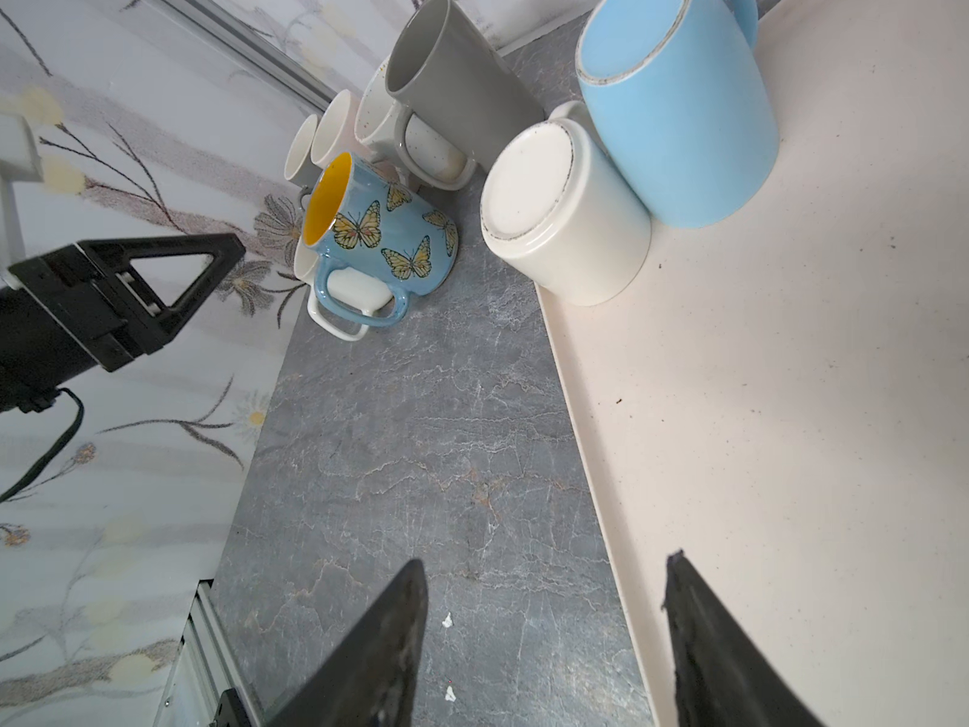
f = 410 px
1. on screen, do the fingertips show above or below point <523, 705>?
above
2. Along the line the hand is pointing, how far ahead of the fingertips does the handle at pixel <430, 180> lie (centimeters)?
31.7 centimeters
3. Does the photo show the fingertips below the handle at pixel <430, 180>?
yes
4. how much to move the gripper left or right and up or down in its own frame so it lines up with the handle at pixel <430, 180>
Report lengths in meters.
left by 0.097 meters, then up by 0.054 meters
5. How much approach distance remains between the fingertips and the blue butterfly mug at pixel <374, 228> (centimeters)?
29.0 centimeters
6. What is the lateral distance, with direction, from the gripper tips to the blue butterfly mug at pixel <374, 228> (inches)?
left by 5.6 inches
